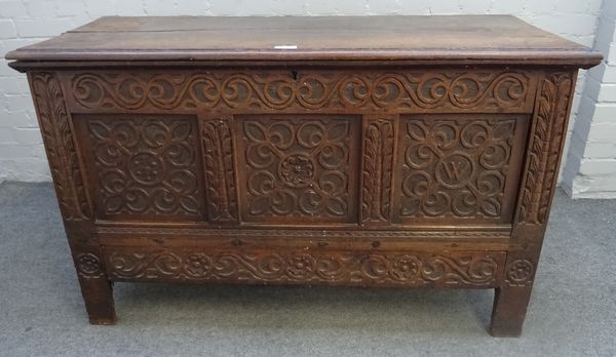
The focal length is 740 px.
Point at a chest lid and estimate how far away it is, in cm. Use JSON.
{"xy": [310, 40], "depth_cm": 177.7}
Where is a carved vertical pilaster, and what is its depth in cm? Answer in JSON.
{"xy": [533, 200], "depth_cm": 177.9}
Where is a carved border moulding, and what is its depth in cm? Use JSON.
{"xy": [301, 89], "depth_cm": 169.2}
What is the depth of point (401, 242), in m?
1.85
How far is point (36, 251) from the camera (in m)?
2.34
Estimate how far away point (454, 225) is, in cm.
183.7
